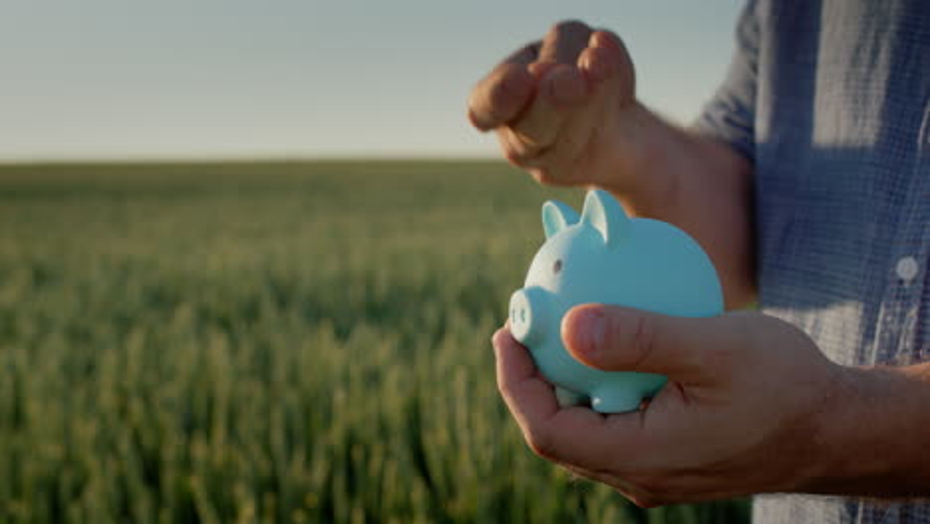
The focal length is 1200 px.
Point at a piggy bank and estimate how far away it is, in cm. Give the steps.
Pixel: (607, 278)
Edge pixels: (547, 378), (656, 221)
Apparent size = √((656 − 547)² + (378 − 221)²) = 191 px
True size ≈ 7.2 cm
Distance = focal length × true size / apparent size = 1200 × 7.2 / 191 = 45.2 cm
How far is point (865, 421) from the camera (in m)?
0.421
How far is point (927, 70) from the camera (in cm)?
50.9
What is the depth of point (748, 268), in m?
0.633
